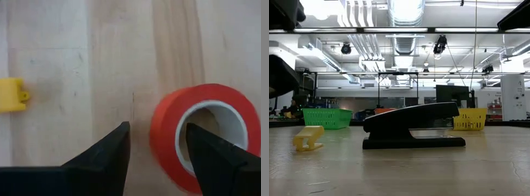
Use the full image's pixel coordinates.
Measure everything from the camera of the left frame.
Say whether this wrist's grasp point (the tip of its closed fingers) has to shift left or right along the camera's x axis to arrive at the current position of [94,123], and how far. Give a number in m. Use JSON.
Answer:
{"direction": "left", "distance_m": 0.041}

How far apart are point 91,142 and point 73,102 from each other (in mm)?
28

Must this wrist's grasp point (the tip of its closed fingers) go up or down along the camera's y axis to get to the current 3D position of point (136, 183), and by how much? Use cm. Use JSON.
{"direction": "down", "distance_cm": 3.6}

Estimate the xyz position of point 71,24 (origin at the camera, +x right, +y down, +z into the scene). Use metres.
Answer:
(-0.038, -0.048, 0.116)

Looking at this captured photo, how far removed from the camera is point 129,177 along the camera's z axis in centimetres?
11.6

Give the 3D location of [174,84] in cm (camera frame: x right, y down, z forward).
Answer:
(3.1, -0.9, 12.3)

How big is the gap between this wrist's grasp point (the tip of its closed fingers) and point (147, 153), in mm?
20

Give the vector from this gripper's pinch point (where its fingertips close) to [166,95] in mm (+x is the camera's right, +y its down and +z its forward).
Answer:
(7, -22, 13)

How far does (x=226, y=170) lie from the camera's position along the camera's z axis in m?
0.061

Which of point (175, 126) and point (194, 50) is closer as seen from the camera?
point (175, 126)

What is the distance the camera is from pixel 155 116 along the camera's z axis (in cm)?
11.0

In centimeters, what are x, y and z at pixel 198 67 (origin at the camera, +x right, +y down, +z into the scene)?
(5.0, -2.2, 12.6)

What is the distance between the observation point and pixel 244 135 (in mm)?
97

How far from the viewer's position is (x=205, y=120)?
0.119 meters

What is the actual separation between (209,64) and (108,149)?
0.099 metres

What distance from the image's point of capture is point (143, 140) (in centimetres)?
11.8

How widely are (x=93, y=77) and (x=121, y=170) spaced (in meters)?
0.062

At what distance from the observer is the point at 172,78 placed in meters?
0.123

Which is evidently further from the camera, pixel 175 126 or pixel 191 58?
pixel 191 58

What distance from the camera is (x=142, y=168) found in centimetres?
11.7

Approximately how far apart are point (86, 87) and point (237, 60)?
0.375 ft

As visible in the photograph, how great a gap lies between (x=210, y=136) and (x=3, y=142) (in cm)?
11.6

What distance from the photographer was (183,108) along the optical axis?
94mm

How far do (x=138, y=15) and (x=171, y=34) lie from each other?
0.027 m
